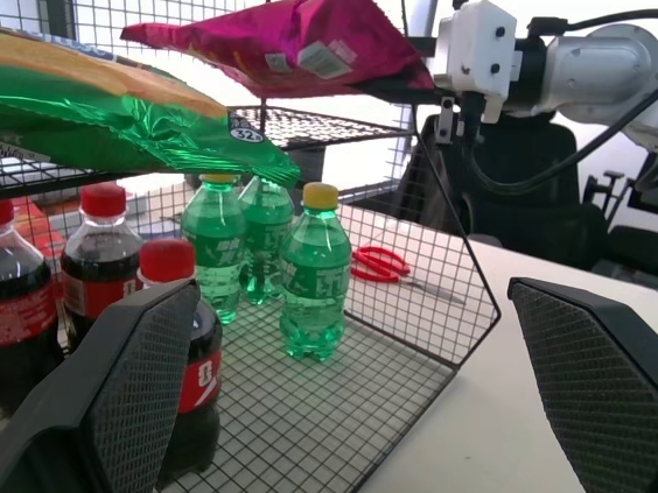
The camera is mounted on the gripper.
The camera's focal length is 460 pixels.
How much more depth does the spot at pixel 341,323 have than the spot at pixel 190,40?
A) 13 cm
B) 7 cm
=> A
Give me the range from the camera to the spot at pixel 439,481.
A) 31 cm
B) 15 cm
C) 7 cm
D) 3 cm
=> A
Straight-line distance, the spot at pixel 371,370 to the spot at pixel 439,481?
A) 6 cm
B) 12 cm
C) 25 cm
D) 3 cm
=> B
